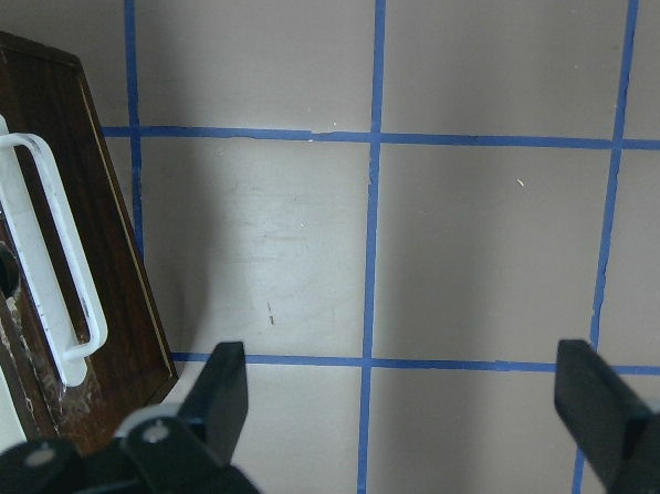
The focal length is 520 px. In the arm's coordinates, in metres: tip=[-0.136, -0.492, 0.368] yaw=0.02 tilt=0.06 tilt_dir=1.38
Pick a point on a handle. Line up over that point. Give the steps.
Handle: pixel (70, 353)
Where the gripper would land: (378, 210)
Offset right in the image ≈ -0.227 m
Offset up in the image ≈ -0.079 m
Image right, in the arm's axes = (cos(yaw), sin(yaw)) = (cos(0.02), sin(0.02)) = (1.000, 0.020)
Image up, in the arm's axes = (-sin(yaw), cos(yaw)) = (-0.020, 1.000)
Move = offset right × image right + offset up × image up = -0.227 × (1.000, 0.020) + (-0.079) × (-0.020, 1.000) = (-0.225, -0.084) m
New position = tip + move = (-0.136, -0.492) + (-0.225, -0.084) = (-0.361, -0.576) m
Distance to move = √((-0.225)² + (-0.084)²) = 0.240 m
Lined up before the move (within 0.02 m)? 0.240 ≥ 0.02, so no
